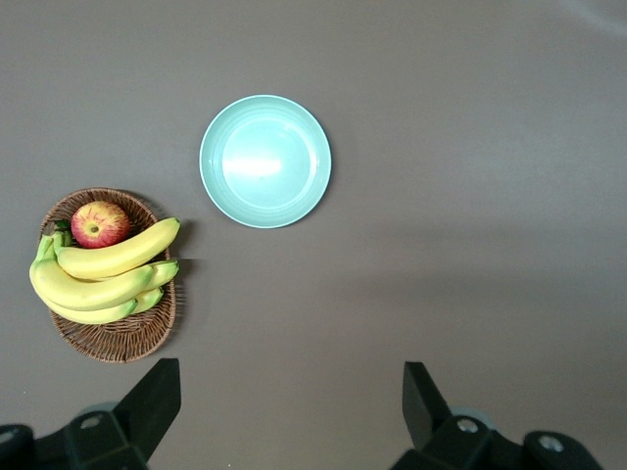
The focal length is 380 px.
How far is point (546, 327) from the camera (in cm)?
62.5
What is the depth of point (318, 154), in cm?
58.1
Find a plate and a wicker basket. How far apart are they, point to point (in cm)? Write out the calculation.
Plate: at (265, 147), depth ≈ 58.7 cm
Wicker basket: at (127, 340), depth ≈ 62.1 cm
Difference in the image plane ≈ 38.5 cm
Depth difference = 62.1 - 58.7 = 3.4 cm
Total distance = √(difference in the image plane² + depth difference²) = √(38.5² + 3.4²) = 38.6 cm
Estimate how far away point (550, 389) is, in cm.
63.8
